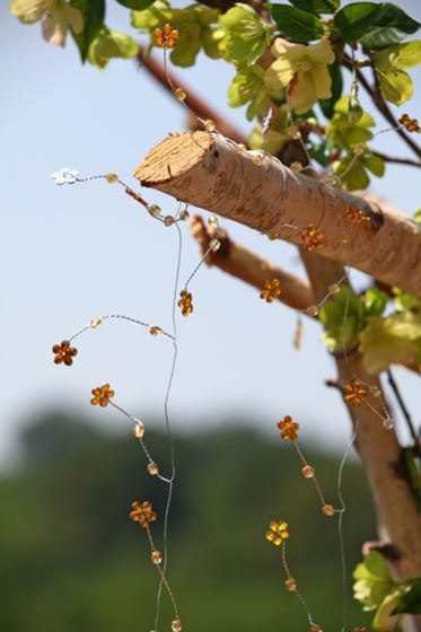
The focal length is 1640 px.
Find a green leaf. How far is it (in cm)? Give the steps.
Pixel: (296, 23)
Endpoints: (265, 6), (321, 36)
Span in pixels = √((321 − 265)² + (36 − 6)²) = 64 px
Physical span ≈ 3.3 cm
Depth = focal length × physical span ÷ span in pixels = 1640 × 3.3 ÷ 64 = 84.6 cm
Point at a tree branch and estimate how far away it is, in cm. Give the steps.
Pixel: (251, 266)
Endpoints: (191, 229), (312, 304)
Span in pixels = √((312 − 191)² + (304 − 229)²) = 142 px
Physical span ≈ 9.3 cm
Depth = focal length × physical span ÷ span in pixels = 1640 × 9.3 ÷ 142 = 107.4 cm
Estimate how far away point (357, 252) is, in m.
0.850
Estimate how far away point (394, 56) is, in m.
0.858
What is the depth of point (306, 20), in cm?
85.0
